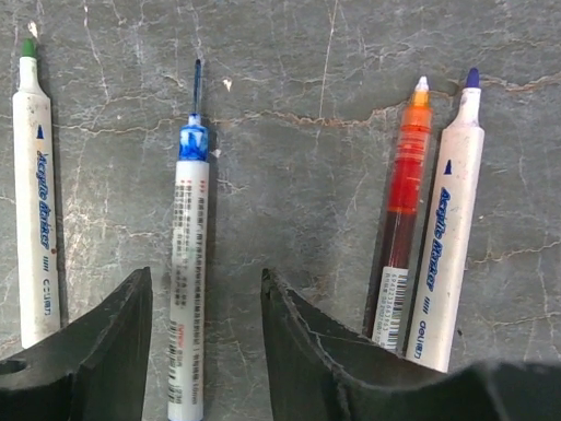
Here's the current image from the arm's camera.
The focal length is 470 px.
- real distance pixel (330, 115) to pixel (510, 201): 0.066 meters
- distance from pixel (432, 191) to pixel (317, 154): 0.040 meters
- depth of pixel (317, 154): 0.165 meters
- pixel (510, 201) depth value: 0.170 meters
